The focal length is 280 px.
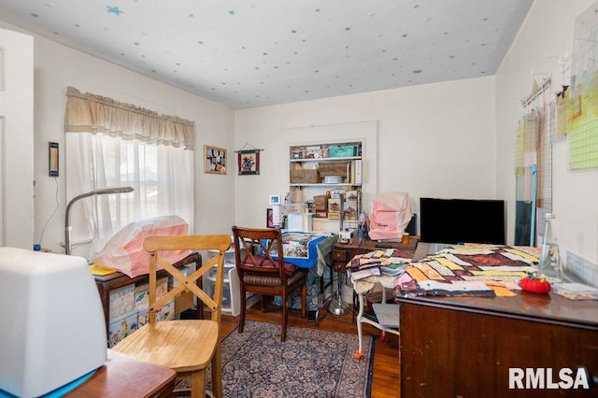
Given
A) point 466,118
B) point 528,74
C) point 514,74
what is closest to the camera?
point 528,74

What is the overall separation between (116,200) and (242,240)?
1105mm

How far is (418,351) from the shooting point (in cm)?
83

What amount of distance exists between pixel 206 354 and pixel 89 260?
154cm

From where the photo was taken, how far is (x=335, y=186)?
10.8ft

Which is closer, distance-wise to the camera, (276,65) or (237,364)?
(237,364)

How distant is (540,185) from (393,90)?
73.9 inches

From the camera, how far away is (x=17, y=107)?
4.73 feet

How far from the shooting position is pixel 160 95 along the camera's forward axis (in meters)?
2.78

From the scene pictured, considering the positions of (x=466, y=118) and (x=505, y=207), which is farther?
(x=466, y=118)

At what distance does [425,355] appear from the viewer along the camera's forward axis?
826 millimetres

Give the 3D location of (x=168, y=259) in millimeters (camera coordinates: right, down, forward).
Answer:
(-1052, 486, 2287)

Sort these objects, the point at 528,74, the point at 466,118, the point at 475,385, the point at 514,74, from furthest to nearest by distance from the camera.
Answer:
the point at 466,118 > the point at 514,74 > the point at 528,74 > the point at 475,385

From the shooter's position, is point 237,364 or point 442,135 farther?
point 442,135

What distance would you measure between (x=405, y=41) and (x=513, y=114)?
0.96 m

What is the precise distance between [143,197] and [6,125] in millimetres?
1268

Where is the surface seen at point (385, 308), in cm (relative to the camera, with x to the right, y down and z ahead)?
(61, 78, 201)

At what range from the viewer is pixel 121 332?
6.51 feet

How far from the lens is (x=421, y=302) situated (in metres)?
0.83

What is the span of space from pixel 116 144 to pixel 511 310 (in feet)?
9.06

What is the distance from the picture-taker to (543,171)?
1.48 metres

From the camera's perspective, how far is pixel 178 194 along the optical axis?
2963 mm

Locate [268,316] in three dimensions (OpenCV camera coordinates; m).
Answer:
(-0.30, 1.17, 2.83)
